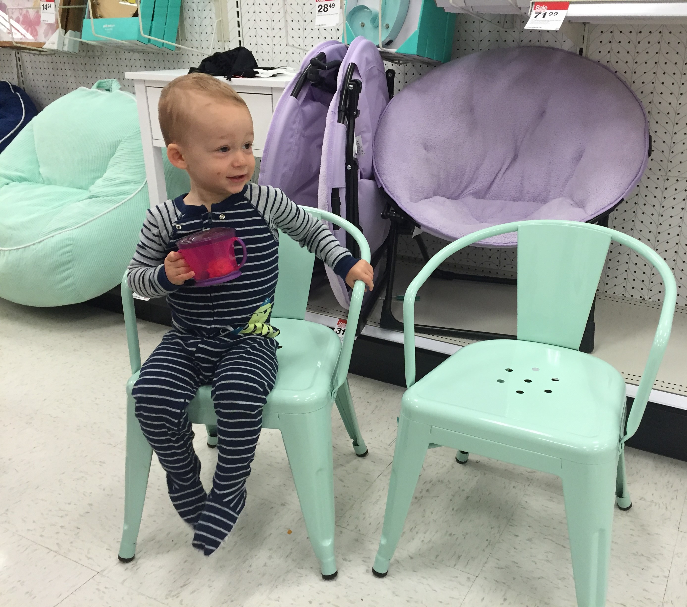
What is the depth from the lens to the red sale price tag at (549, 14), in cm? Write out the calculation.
Opposite edges: (524, 27), (569, 3)
Physical size parallel to the image plane ≈ 12.4 cm
Size in pixels = √((569 - 524)² + (27 - 3)²) = 51 px
Focal length ≈ 630 px
Depth = focal length × physical size / size in pixels = 630 × 12.4 / 51 = 153.2 cm
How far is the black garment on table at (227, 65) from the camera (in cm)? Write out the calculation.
Opposite edges: (188, 71), (256, 62)
Physical size parallel to the image plane ≈ 22.5 cm
Size in pixels = √((256 - 188)² + (71 - 62)²) = 69 px
Depth = focal length × physical size / size in pixels = 630 × 22.5 / 69 = 205.4 cm
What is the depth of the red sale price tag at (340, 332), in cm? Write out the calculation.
Opposite edges: (346, 319), (342, 342)
Physical size parallel to the image plane ≈ 7.4 cm
Size in pixels = √((346 - 342)² + (342 - 319)²) = 23 px
Depth = focal length × physical size / size in pixels = 630 × 7.4 / 23 = 202.7 cm
